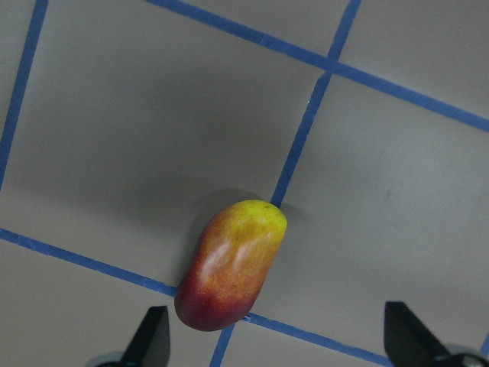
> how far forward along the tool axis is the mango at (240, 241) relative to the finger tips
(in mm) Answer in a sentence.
The forward offset of the mango at (240, 241) from the gripper's fingertips along the tool axis is 109 millimetres.
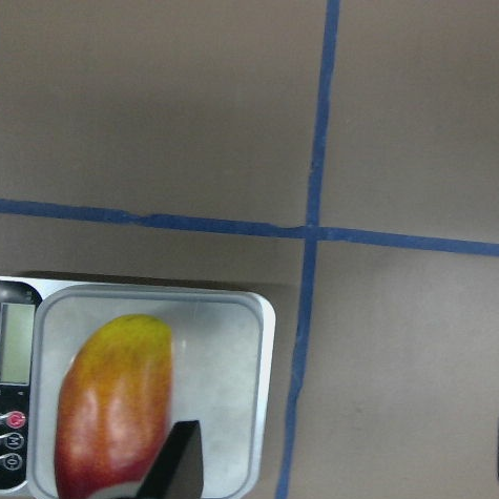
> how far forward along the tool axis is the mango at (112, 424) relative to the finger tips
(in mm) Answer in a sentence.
The forward offset of the mango at (112, 424) from the gripper's fingertips along the tool axis is 119 millimetres.
